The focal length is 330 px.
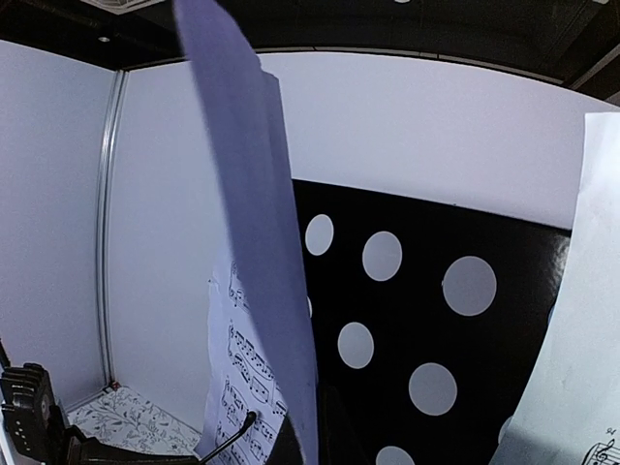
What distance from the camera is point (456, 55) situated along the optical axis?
2.699 meters

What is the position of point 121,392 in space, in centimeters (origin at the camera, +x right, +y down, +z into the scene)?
(-58.7, 49.9, 81.6)

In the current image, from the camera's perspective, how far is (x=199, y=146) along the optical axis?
65.8 cm

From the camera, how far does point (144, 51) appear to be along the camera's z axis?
3.188m

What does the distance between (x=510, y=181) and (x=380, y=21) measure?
315.1 centimetres

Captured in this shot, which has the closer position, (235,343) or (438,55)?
(235,343)

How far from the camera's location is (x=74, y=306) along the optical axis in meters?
0.744

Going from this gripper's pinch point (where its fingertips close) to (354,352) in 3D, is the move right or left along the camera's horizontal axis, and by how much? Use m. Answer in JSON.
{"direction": "right", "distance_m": 0.019}

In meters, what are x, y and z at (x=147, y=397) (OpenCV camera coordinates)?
(-0.497, 0.504, 0.825)

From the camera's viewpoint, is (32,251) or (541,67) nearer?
(32,251)

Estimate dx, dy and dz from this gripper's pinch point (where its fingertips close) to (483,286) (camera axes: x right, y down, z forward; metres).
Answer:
(0.064, -0.031, 0.020)

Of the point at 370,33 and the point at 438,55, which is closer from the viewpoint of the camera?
the point at 438,55

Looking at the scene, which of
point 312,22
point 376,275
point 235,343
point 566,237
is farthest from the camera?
point 312,22

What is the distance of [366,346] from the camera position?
0.476 ft

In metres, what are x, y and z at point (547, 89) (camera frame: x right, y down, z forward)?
(0.386, -0.231, 0.412)

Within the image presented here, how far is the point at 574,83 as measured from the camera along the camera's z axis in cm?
206.2

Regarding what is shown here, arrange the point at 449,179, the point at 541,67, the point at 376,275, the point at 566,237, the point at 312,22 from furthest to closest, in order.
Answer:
1. the point at 312,22
2. the point at 541,67
3. the point at 449,179
4. the point at 376,275
5. the point at 566,237

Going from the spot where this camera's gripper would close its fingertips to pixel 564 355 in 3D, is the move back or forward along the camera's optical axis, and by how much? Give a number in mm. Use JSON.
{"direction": "back", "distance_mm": 18}

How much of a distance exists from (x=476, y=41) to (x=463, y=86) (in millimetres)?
3027

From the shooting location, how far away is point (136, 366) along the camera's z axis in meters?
0.823

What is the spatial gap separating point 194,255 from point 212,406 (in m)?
0.512

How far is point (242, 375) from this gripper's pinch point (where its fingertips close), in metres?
0.115

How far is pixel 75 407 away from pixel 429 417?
1.014 m

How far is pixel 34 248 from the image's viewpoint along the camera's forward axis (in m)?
0.607

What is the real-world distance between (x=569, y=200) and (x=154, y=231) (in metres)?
0.853

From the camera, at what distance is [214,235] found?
2.181ft

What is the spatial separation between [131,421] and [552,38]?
393.6 centimetres
